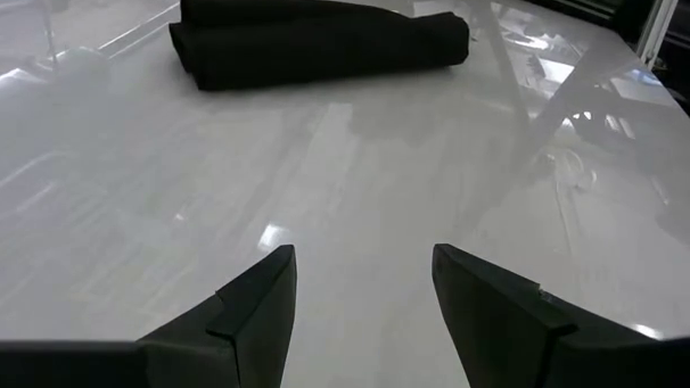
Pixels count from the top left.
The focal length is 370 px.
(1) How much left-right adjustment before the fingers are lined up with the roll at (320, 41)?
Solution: left by 1.7cm
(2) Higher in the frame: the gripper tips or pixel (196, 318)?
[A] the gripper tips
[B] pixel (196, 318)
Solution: A
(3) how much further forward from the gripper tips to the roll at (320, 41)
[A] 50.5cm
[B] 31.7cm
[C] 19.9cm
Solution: C
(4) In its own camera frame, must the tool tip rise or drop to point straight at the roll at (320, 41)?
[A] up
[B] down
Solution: A
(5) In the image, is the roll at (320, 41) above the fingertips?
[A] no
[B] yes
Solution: B
